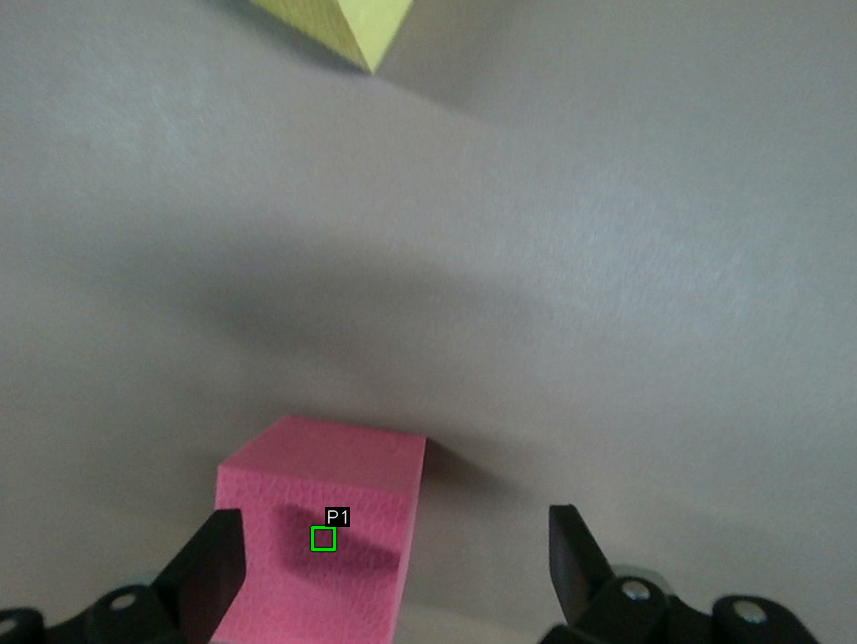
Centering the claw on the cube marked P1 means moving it 2.2 centimetres to the left and 0.5 centimetres down.
